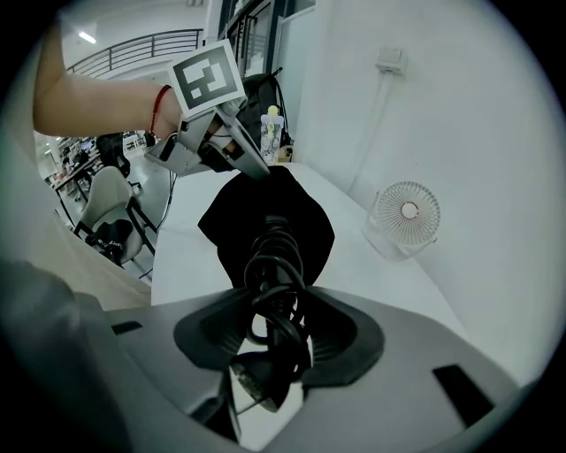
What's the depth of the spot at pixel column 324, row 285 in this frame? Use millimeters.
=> 228 mm, roughly.
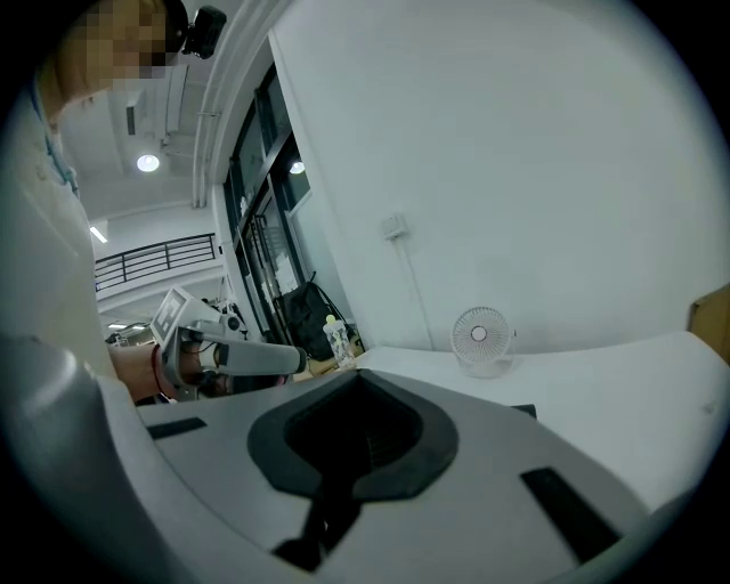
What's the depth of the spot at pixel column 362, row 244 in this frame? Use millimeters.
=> 773 mm, roughly.
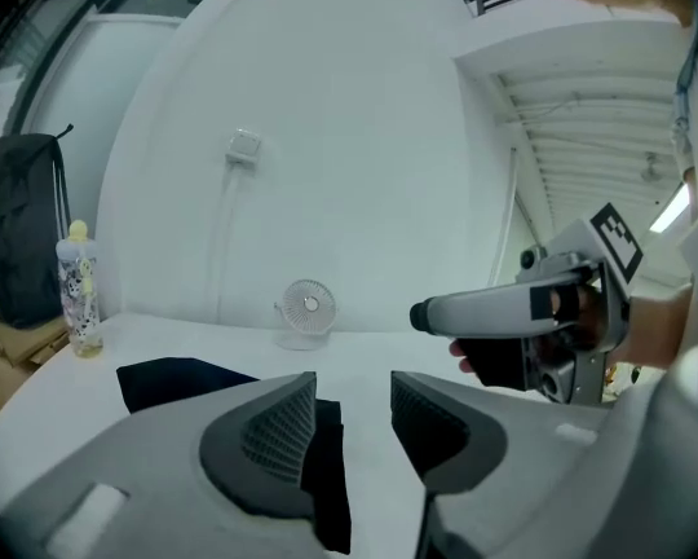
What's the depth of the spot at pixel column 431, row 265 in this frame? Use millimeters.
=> 1004 mm, roughly.
